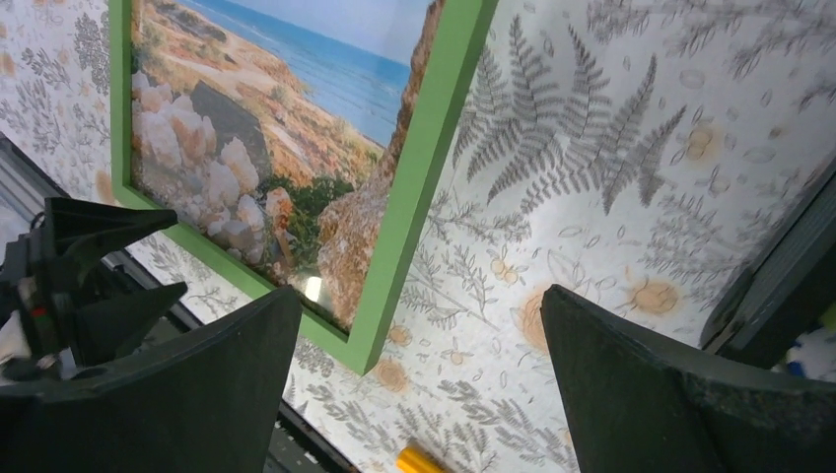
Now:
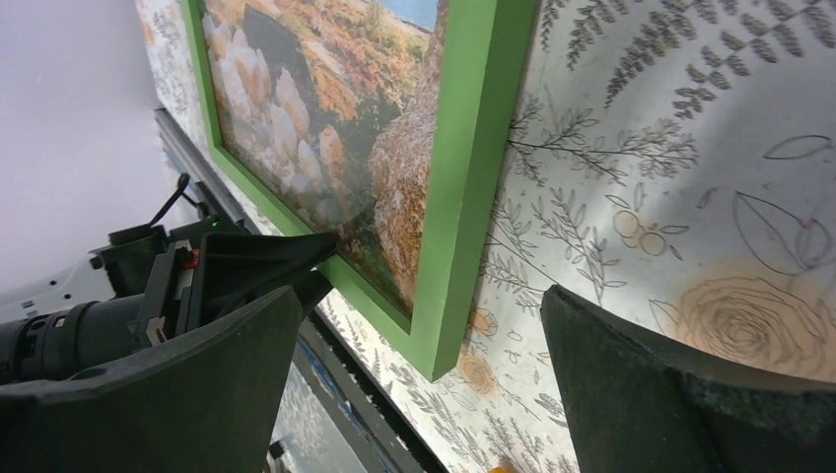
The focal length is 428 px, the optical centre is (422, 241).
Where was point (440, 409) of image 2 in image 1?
[355, 414]
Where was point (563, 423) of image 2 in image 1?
[458, 398]
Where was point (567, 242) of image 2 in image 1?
[463, 278]
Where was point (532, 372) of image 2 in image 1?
[437, 367]
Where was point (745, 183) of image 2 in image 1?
[552, 246]
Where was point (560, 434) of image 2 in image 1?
[455, 407]
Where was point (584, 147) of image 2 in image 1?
[474, 223]
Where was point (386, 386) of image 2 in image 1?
[300, 407]
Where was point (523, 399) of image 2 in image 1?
[429, 387]
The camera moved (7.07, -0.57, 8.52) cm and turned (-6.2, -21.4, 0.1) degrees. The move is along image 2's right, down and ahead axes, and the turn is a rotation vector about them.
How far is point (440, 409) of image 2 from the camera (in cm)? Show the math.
Same point in image 1: (355, 414)
Lens distortion: small
Without the rotation = (355, 414) rotated by (6.2, 21.4, -0.1) degrees = (517, 363)
Disparity in x = 517 - 440 = 77 px
Pixels from centre = 517 - 422 = 95 px
Depth = (focal length * move right - pixels from centre * move ahead) / disparity = (428 * 7.07 - 95 * 8.52) / 77 = (3025.96 - 809.4) / 77 = 2216.56 / 77 = 28.8 cm
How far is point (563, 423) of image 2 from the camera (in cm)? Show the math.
Same point in image 1: (458, 398)
Lens distortion: small
Without the rotation = (458, 398) rotated by (6.2, 21.4, -0.1) degrees = (629, 360)
Disparity in x = 629 - 563 = 66 px
Pixels from centre = 629 - 422 = 207 px
Depth = (focal length * move right - pixels from centre * move ahead) / disparity = (428 * 7.07 - 207 * 8.52) / 66 = (3025.96 - 1763.64) / 66 = 1262.32 / 66 = 19.1 cm
